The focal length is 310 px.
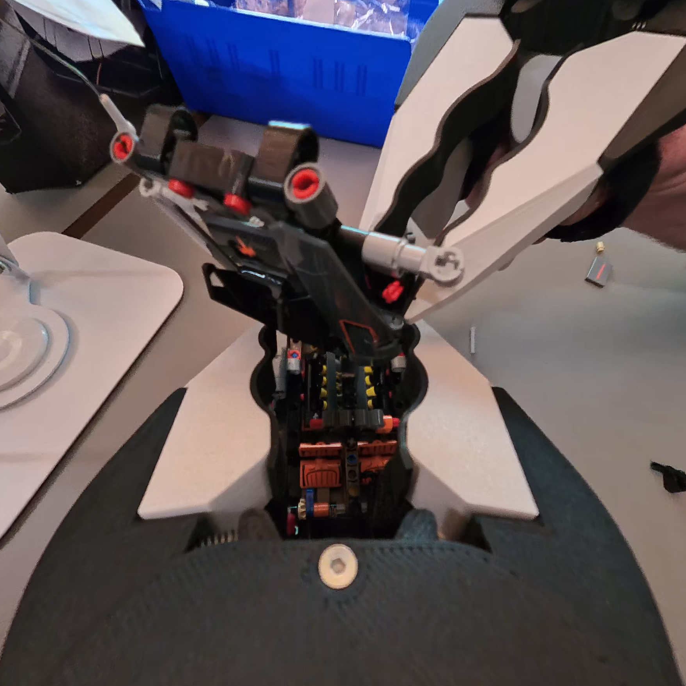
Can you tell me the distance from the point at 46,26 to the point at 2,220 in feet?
0.546

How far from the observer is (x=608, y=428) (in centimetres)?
22.2

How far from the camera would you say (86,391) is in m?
0.212

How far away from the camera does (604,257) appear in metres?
0.309

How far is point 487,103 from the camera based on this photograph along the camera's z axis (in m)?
0.110

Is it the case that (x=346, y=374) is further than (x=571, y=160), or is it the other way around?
(x=346, y=374)

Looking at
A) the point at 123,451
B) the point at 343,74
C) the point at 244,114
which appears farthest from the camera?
the point at 244,114

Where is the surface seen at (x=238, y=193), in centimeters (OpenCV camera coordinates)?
(-2.1, -3.0, 6.3)

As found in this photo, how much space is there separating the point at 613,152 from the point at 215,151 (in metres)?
0.099

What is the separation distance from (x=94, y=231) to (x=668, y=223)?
1.391ft

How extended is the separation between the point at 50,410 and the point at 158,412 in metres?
0.191

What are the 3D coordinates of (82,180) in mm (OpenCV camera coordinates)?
(-264, -165, 318)

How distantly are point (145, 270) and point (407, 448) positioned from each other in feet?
0.919

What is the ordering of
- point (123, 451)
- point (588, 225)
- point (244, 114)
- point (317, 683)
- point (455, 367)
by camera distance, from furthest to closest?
point (244, 114), point (588, 225), point (455, 367), point (123, 451), point (317, 683)

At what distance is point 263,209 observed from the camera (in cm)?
6.7

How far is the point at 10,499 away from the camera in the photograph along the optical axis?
0.581 ft

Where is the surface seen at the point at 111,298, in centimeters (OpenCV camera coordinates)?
(-18.5, -3.5, 25.0)

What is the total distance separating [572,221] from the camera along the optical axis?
0.118 meters

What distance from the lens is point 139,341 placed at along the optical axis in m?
0.233

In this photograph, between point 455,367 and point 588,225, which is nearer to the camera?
point 455,367

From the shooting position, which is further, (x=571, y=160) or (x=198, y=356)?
(x=198, y=356)

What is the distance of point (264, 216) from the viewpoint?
68 mm

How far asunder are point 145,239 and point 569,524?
0.346m
